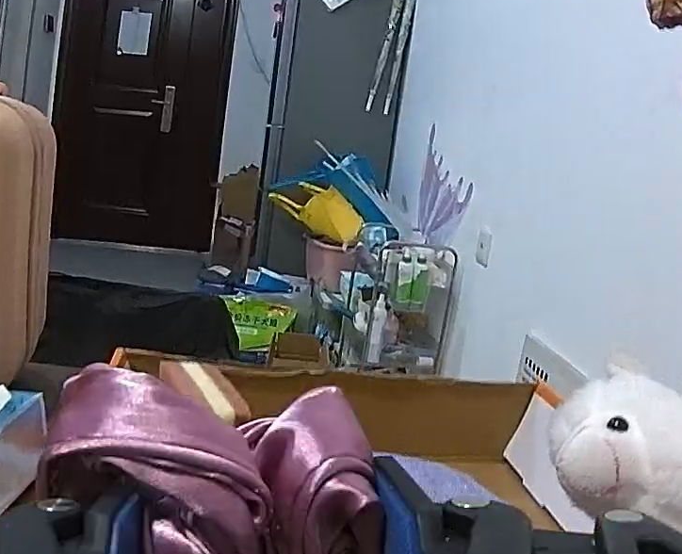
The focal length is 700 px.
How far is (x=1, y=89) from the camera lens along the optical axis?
519 millimetres

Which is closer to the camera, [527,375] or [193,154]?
[527,375]

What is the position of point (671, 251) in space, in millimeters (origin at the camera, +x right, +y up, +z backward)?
(585, 49, -1148)

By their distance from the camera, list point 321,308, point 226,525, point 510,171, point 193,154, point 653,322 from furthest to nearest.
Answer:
point 193,154 > point 321,308 > point 510,171 > point 653,322 > point 226,525

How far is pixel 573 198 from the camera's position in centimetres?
151.5

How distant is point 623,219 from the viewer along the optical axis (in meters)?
1.308

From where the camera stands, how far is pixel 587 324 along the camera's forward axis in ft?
4.601

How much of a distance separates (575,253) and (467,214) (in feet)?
2.264

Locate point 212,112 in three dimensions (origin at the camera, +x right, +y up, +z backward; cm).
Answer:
(-86.5, 113.0, -468.2)

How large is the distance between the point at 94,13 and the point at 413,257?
3.425 meters

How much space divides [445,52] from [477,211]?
0.761m

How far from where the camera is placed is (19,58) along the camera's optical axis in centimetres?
364.0

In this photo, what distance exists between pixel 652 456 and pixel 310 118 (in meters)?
2.966

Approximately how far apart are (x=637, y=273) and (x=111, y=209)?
13.440 ft

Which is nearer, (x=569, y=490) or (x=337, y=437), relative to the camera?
(x=337, y=437)

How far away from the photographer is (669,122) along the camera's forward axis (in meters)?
1.172

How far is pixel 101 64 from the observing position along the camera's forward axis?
446.9 centimetres

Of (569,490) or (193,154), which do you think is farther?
(193,154)

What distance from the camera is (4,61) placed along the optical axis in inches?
140.45

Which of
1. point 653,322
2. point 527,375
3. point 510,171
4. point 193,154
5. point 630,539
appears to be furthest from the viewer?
point 193,154

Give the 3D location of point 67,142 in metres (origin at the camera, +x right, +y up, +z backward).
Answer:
(-1.870, 0.942, -4.548)

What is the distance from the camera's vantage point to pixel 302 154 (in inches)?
121.12

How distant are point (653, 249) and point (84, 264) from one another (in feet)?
12.629
